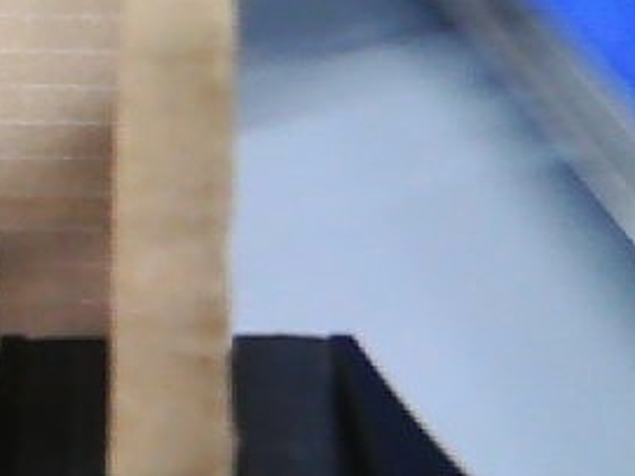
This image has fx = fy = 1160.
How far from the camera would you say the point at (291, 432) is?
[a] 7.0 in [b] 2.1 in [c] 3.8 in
c
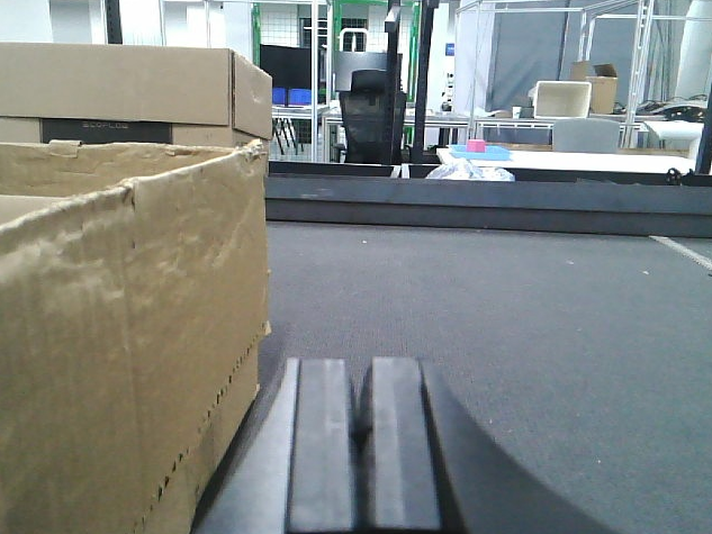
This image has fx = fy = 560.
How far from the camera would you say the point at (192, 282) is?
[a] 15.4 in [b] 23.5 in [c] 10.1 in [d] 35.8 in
c
